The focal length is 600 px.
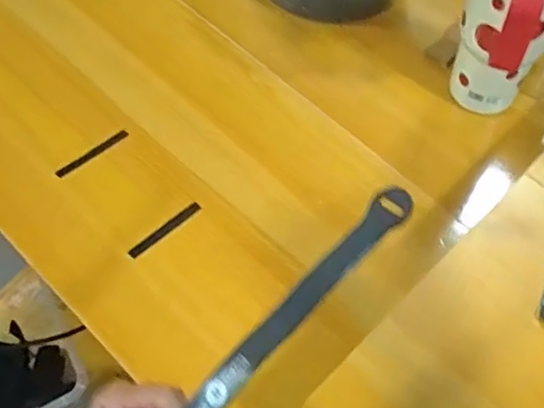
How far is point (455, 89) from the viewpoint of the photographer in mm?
610

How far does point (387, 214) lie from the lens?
354 millimetres

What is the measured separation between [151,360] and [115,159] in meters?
0.20

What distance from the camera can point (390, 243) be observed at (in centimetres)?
53.7

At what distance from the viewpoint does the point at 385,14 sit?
708mm

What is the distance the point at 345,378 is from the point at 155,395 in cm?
14.3

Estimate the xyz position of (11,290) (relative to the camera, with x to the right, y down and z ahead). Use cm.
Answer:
(-35.3, 12.0, 87.8)

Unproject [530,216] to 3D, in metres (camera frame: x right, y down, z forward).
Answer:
(0.222, 0.010, 0.496)

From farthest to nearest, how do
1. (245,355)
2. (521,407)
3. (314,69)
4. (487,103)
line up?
(314,69) → (487,103) → (521,407) → (245,355)

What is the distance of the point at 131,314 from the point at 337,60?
34.5 cm

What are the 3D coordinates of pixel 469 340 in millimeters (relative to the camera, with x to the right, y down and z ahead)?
(151, 105, 446)

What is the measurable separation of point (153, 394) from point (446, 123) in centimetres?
42.3

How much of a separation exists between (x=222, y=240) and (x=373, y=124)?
20.9cm

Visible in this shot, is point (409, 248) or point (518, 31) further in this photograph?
point (409, 248)

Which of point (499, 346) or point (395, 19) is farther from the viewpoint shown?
point (395, 19)

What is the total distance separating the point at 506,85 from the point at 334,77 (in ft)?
0.61

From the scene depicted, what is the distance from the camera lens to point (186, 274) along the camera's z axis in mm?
572

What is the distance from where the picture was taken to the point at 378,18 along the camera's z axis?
2.307 feet

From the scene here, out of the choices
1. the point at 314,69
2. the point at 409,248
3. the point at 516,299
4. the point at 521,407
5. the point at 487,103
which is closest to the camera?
the point at 521,407

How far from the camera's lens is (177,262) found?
1.866 ft

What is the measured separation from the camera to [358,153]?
0.60 meters

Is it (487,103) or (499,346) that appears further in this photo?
(487,103)

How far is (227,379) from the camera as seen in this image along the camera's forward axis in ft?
1.09
